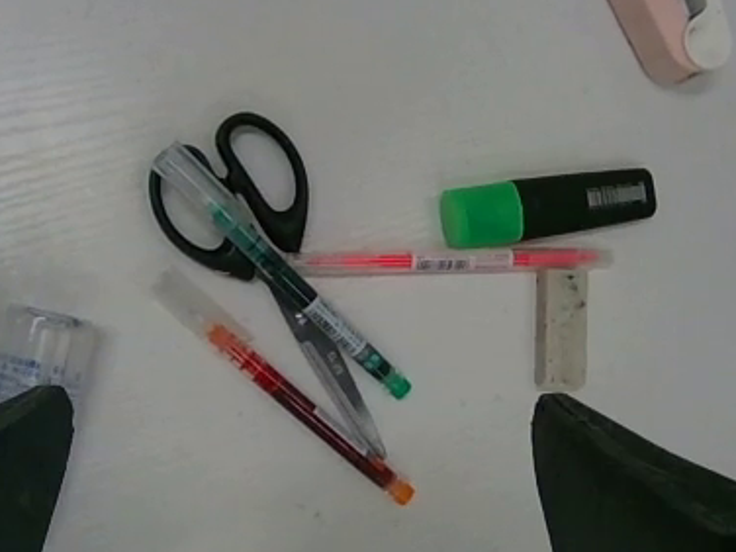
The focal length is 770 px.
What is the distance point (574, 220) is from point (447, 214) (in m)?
0.059

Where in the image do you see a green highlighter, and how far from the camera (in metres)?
[549,204], 0.341 metres

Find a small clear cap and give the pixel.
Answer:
[40,349]

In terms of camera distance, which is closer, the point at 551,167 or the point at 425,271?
the point at 425,271

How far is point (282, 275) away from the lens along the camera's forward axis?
312 millimetres

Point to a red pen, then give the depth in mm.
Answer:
[304, 404], 314 mm

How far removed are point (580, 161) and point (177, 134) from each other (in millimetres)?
184

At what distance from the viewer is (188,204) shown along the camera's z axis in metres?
0.311

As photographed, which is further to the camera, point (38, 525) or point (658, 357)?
point (658, 357)

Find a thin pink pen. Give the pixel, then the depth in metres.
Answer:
(441, 259), 0.340 metres

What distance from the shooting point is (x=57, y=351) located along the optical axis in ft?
0.956

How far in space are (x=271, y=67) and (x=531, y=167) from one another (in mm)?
126

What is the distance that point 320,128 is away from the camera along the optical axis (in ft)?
1.081

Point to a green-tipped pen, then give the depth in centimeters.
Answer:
(329,323), 32.0 centimeters

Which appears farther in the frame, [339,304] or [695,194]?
[695,194]

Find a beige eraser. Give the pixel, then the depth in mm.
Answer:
(560, 325), 351 mm

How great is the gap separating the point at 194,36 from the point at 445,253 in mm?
140

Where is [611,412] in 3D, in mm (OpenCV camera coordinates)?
(114, 64, 361)

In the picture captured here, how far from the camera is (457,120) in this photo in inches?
13.71

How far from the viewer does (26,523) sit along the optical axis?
124mm

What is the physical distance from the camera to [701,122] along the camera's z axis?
0.386 metres

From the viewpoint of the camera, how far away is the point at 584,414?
12.6 centimetres

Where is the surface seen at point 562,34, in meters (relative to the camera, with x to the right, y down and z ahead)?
(0.090, -0.112, 0.367)
